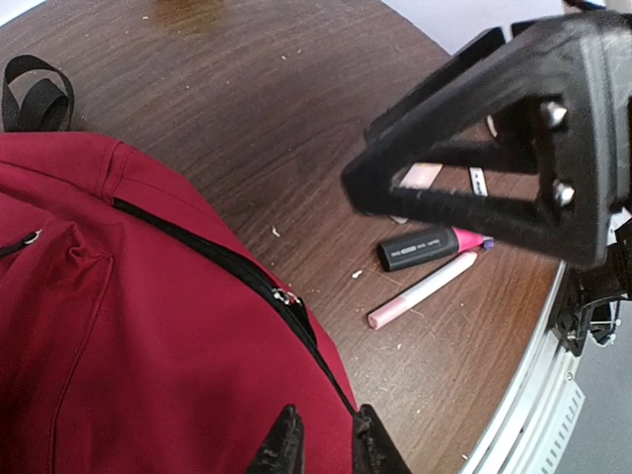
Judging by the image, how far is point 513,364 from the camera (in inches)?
10.60

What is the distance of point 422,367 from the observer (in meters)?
0.242

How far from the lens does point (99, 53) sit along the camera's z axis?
24.5cm

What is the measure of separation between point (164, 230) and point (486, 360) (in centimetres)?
27.4

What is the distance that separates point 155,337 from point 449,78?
0.170m

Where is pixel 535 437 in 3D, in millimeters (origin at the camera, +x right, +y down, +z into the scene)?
(211, 191, 249)

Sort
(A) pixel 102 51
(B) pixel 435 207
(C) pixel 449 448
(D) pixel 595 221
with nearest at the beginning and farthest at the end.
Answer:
(D) pixel 595 221 < (B) pixel 435 207 < (C) pixel 449 448 < (A) pixel 102 51

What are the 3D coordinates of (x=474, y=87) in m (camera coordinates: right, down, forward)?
(0.035, -0.037, 0.066)

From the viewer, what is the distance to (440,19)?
16.61 inches

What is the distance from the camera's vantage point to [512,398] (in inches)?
10.12

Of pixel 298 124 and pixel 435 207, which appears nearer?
pixel 435 207

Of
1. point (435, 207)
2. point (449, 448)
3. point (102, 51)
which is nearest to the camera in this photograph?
point (435, 207)

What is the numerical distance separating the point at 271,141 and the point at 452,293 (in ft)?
0.664

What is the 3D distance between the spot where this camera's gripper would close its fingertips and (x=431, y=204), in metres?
0.072

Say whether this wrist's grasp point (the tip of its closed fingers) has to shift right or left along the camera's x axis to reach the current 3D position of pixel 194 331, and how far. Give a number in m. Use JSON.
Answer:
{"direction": "left", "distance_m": 0.063}

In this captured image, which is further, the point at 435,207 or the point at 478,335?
the point at 478,335

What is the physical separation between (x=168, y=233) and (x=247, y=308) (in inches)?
2.51

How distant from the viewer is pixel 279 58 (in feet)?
1.000

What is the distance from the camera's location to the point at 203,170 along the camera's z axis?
241mm

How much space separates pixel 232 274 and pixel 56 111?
0.196m

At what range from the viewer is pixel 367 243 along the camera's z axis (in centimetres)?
26.3

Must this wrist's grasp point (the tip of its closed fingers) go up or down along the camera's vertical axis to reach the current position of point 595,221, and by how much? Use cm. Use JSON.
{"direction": "up", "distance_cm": 6.0}

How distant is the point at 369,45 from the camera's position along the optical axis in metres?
0.357

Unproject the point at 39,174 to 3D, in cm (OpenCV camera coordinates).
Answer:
(-19.7, -5.0, 16.7)

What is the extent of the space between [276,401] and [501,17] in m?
0.548

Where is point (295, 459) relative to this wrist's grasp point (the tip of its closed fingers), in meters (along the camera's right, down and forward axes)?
(-0.008, 0.000, -0.022)
